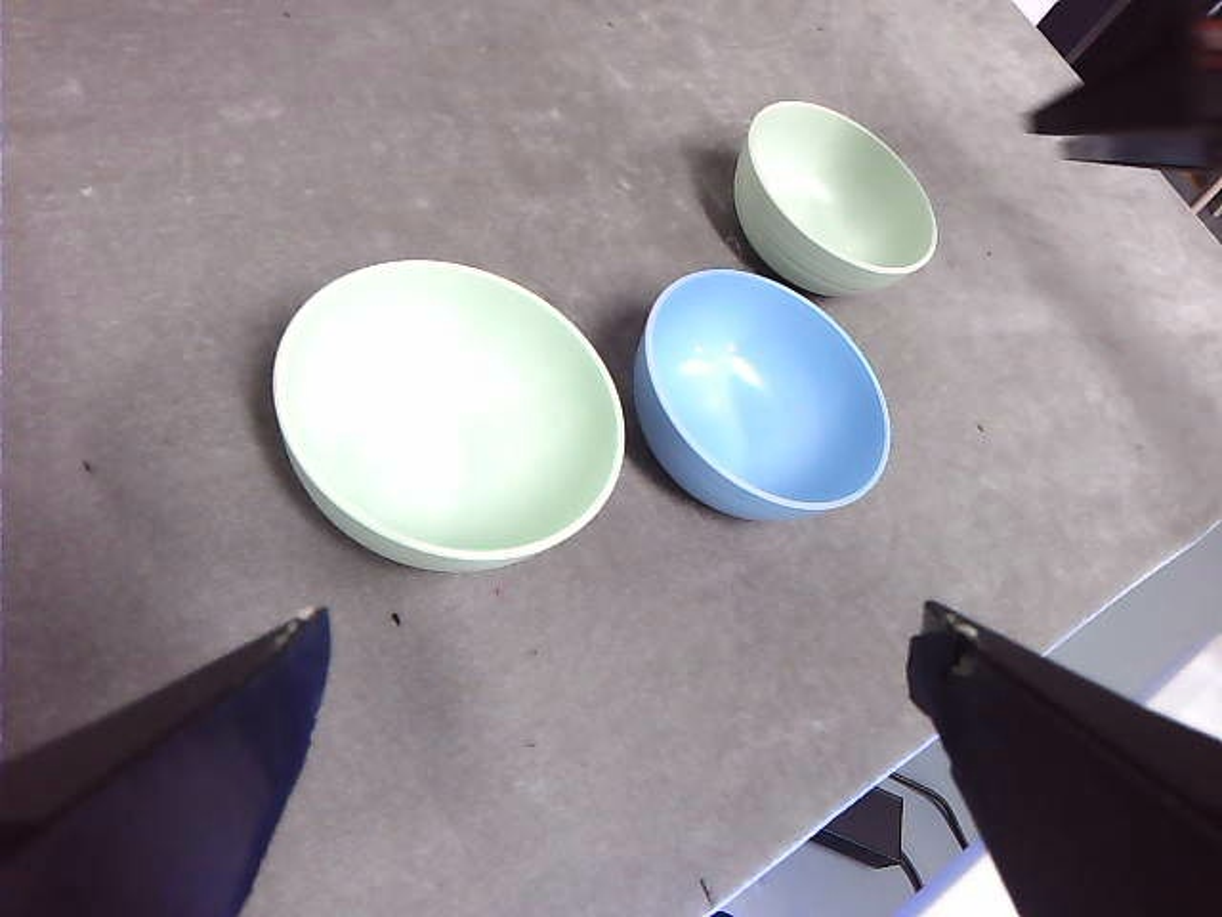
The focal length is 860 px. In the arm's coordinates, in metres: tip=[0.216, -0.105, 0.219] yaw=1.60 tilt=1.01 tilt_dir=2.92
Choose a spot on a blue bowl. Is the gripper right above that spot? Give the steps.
Blue bowl: at (764, 392)
Going straight down, the gripper lands at: (393, 875)
Gap right in the picture ≈ 0.161 m
Gap up in the picture ≈ 0.249 m
Picture right, in the arm's axes = (cos(yaw), sin(yaw)) = (cos(1.60), sin(1.60)) = (-0.029, 1.000)
Picture up, in the arm's axes = (-sin(yaw), cos(yaw)) = (-1.000, -0.029)
Move = gap right · picture right + gap up · picture up = 0.161 · (-0.029, 1.000) + 0.249 · (-1.000, -0.029) = (-0.254, 0.154) m
New position = tip + move = (0.216, -0.105) + (-0.254, 0.154) = (-0.038, 0.049) m
Length of the move = √((-0.254)² + 0.154²) = 0.297 m
Lined up (within 0.02 m)? 0.297 ≥ 0.02, so no
